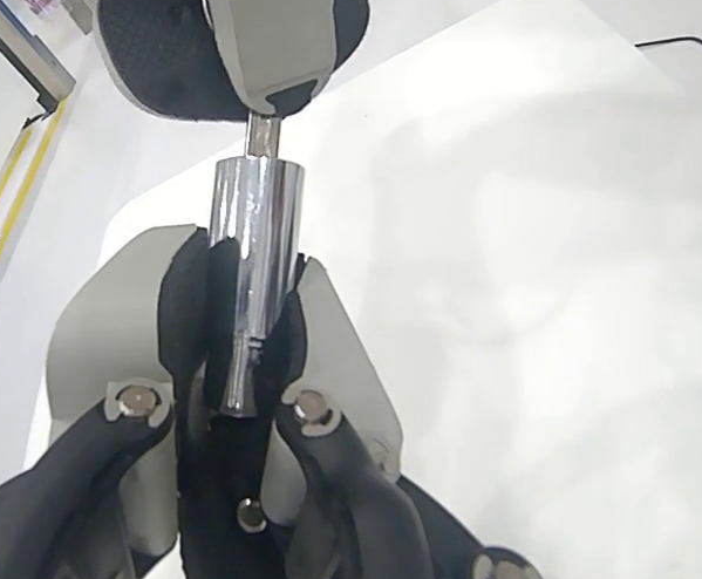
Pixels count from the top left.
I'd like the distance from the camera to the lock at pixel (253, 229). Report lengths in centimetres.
10.7 centimetres

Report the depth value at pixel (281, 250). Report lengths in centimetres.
11.0 centimetres

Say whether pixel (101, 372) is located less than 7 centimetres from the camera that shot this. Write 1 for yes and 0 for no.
0

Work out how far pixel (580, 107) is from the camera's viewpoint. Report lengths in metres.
0.498 metres

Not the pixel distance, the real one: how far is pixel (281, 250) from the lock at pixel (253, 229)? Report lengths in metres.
0.007 metres

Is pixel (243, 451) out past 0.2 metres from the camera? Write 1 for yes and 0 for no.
0

